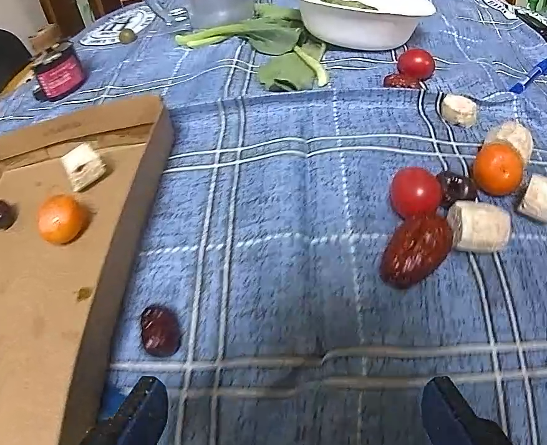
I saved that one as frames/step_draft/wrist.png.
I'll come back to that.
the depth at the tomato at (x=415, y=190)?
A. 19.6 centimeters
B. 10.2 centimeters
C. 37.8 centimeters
A.
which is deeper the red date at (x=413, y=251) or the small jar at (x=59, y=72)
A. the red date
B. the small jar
B.
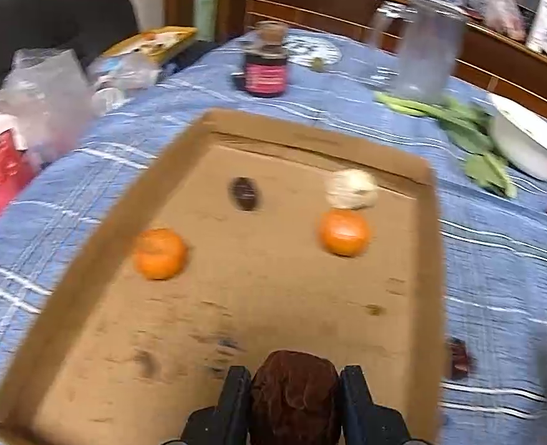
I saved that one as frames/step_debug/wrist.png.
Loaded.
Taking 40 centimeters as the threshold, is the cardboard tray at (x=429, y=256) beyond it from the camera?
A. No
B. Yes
A.
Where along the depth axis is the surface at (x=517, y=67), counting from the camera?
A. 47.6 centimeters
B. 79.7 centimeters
B.
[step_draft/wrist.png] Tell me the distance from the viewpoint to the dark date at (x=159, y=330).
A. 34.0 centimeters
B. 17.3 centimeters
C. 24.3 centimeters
B.
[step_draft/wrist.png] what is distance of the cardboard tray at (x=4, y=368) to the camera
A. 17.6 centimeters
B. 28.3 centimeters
A.
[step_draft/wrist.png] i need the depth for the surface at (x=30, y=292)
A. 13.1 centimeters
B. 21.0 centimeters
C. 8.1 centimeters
B.
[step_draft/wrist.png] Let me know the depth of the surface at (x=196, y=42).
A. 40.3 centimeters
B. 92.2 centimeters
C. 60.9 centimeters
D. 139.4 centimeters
A.
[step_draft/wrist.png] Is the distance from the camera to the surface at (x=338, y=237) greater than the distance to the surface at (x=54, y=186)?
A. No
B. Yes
A.
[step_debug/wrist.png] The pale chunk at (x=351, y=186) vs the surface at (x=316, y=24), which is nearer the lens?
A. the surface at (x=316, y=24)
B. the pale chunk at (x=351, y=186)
B.
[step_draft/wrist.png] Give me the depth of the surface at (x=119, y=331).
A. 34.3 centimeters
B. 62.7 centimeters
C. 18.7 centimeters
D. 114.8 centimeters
C.
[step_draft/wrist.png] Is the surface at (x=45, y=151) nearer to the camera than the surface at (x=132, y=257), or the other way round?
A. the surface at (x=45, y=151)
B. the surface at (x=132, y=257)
B.
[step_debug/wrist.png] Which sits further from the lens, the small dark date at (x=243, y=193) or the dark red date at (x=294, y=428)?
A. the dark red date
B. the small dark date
B.
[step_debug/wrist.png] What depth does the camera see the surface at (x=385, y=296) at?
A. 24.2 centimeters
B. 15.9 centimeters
A.
